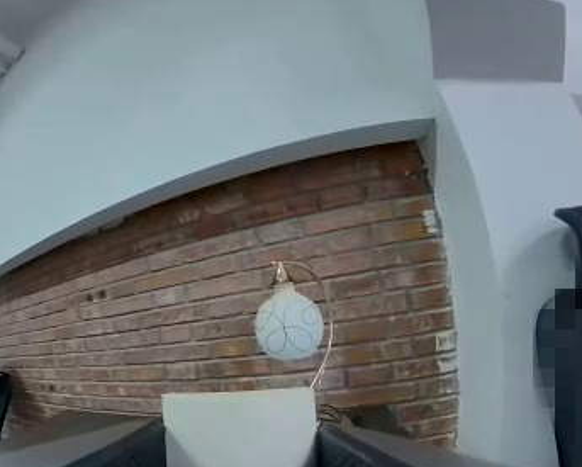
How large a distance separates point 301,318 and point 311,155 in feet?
1.376

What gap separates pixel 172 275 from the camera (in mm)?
715

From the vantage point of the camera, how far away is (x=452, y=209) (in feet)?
1.963

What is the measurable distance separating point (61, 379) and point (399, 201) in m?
1.403

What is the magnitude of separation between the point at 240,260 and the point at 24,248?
2.779ft

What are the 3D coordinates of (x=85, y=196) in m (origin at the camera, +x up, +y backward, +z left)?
(0.152, -0.656, 0.611)

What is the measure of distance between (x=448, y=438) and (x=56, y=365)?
4.851 ft

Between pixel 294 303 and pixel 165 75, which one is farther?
pixel 165 75

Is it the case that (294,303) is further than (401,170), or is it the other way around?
(401,170)

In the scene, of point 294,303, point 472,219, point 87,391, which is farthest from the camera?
point 87,391

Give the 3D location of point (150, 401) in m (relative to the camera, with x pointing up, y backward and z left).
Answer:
(-0.538, -0.637, 0.459)

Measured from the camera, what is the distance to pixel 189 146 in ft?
2.069

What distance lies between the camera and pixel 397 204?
684 millimetres

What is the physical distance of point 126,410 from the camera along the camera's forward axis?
25.09 inches

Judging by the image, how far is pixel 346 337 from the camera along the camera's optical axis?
0.628 meters

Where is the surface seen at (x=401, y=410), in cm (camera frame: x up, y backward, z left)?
(-44.5, -56.9, -31.8)

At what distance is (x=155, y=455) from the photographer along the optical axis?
0.056 meters

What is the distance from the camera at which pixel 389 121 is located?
584 millimetres

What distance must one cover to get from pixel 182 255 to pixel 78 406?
814 millimetres

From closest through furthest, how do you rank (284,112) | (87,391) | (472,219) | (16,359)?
1. (472,219)
2. (284,112)
3. (87,391)
4. (16,359)

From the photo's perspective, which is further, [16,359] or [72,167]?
[16,359]

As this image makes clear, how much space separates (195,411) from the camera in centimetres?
7.2

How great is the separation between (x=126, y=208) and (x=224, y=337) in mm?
481
